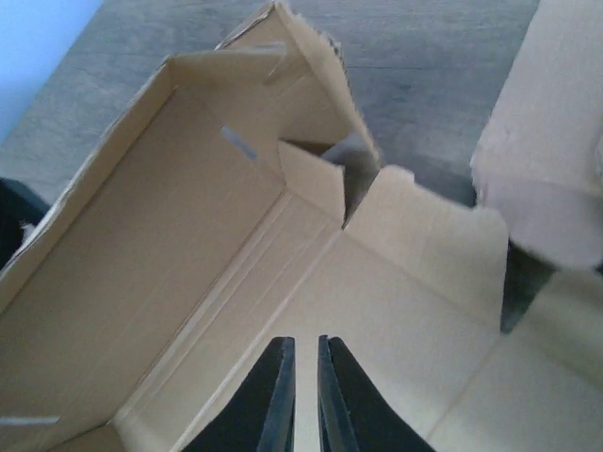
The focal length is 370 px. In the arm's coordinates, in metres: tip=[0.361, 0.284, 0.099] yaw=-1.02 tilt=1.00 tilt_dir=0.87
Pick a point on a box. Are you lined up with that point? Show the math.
Box: at (203, 239)
Where the gripper would land if lowered straight down: (388, 384)
Gap right in the image: about -0.087 m
Gap up in the image: about 0.074 m
Image right, in the arm's axes = (cos(yaw), sin(yaw)) = (cos(-1.02), sin(-1.02)) = (0.523, -0.852)
Image up, in the arm's axes = (-sin(yaw), cos(yaw)) = (0.852, 0.523)
Move = gap right * image right + gap up * image up = -0.087 * (0.523, -0.852) + 0.074 * (0.852, 0.523) = (0.018, 0.113) m
Goal = tip + move = (0.361, 0.284) + (0.018, 0.113) = (0.379, 0.397) m
Length of the move = sqrt(0.018^2 + 0.113^2) = 0.114 m
Lined up (within 0.02 m)? 0.114 >= 0.02, so no
